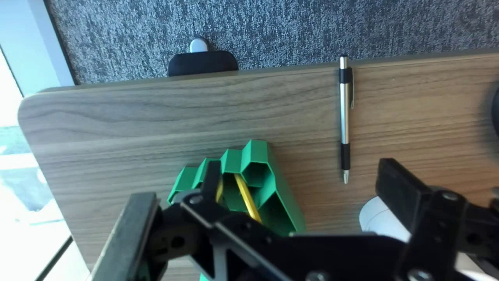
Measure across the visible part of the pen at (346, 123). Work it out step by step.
Physical span ≈ 12.2 cm
Edge pixels: (345, 54), (348, 180)
Span in the image = √((348 - 345)² + (180 - 54)²) = 126 px
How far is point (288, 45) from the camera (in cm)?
92.9
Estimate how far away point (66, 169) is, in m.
0.296
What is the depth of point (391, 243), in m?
0.092
